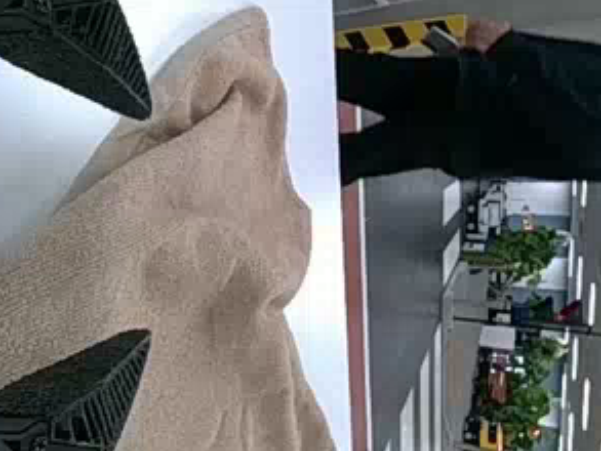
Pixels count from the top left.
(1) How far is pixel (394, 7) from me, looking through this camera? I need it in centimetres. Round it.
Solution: 193 cm
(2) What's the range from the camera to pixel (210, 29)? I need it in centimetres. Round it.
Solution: 34 cm
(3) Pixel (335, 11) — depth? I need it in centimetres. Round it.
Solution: 203 cm
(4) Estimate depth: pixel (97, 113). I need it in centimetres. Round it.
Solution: 26 cm
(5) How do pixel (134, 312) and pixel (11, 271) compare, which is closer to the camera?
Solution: pixel (11, 271)
